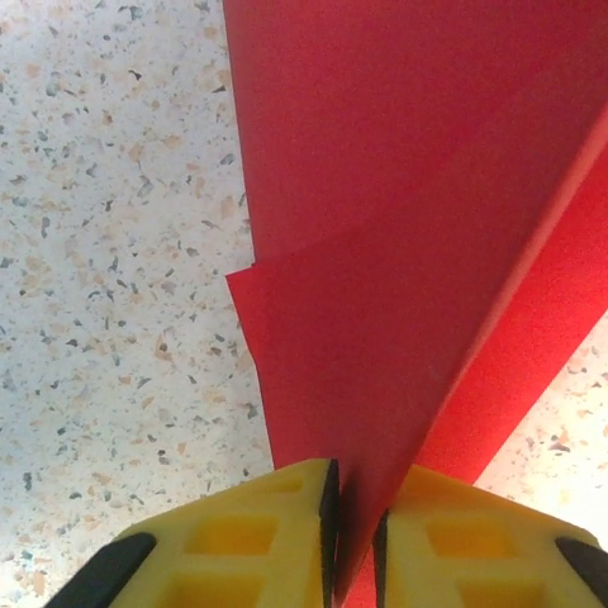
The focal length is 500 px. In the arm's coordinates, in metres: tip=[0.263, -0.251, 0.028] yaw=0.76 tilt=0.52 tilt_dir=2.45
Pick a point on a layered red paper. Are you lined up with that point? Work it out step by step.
Layered red paper: at (424, 139)
Going straight down, the gripper lands at: (353, 484)
Error right in the image ≈ 0.014 m
Error up in the image ≈ 0.070 m
Image right, in the arm's axes = (cos(yaw), sin(yaw)) = (cos(0.76), sin(0.76)) = (0.725, 0.689)
Image up, in the arm's axes = (-sin(yaw), cos(yaw)) = (-0.689, 0.725)
Move = error right · image right + error up · image up = 0.014 · (0.725, 0.689) + 0.070 · (-0.689, 0.725) = (-0.038, 0.060) m
New position = tip + move = (0.263, -0.251) + (-0.038, 0.060) = (0.225, -0.191) m
Distance to move = √((-0.038)² + 0.060²) = 0.071 m
Lined up (within 0.02 m)? 0.071 ≥ 0.02, so no
